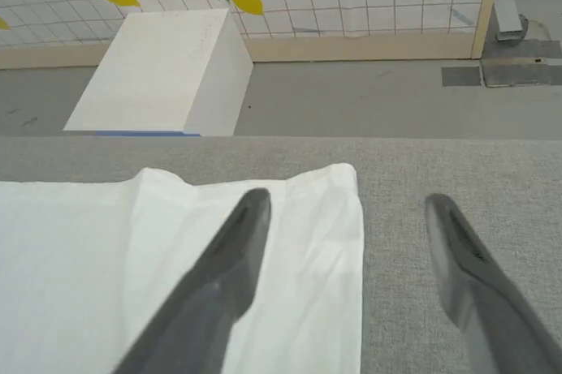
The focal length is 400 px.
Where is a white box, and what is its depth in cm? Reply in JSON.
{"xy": [172, 72], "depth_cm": 68.9}
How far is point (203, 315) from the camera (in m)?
0.074
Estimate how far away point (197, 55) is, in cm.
70.2
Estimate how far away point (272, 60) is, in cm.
86.5
